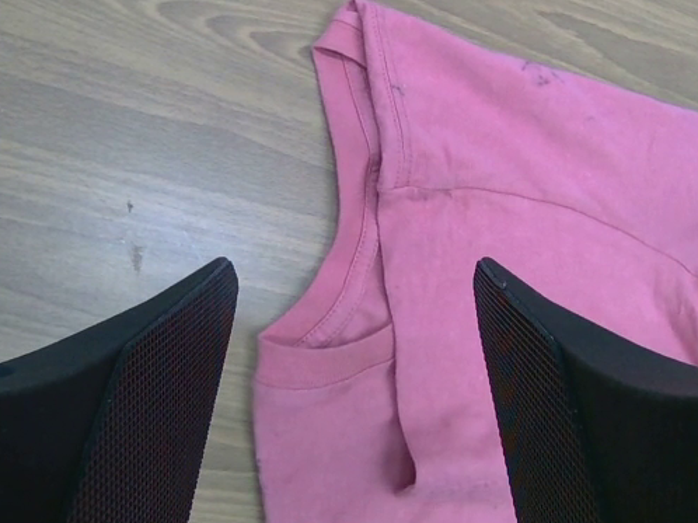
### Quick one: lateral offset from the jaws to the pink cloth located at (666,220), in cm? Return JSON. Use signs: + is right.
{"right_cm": 19.0}

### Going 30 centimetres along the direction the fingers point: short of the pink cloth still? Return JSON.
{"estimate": false}

